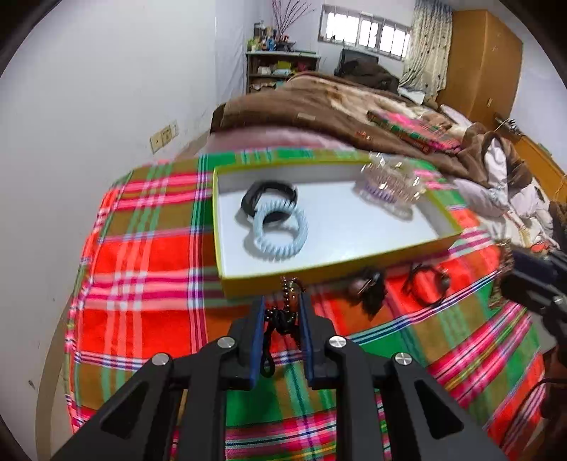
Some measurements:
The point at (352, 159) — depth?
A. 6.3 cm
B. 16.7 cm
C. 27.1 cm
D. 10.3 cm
C. 27.1 cm
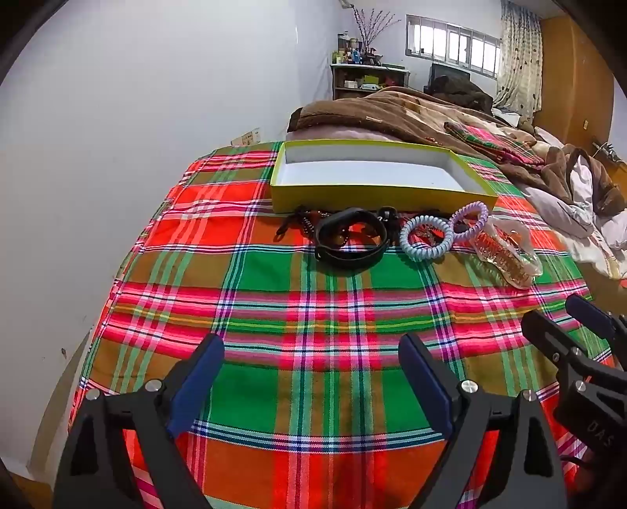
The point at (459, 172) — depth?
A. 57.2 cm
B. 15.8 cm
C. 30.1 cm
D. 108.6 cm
C. 30.1 cm
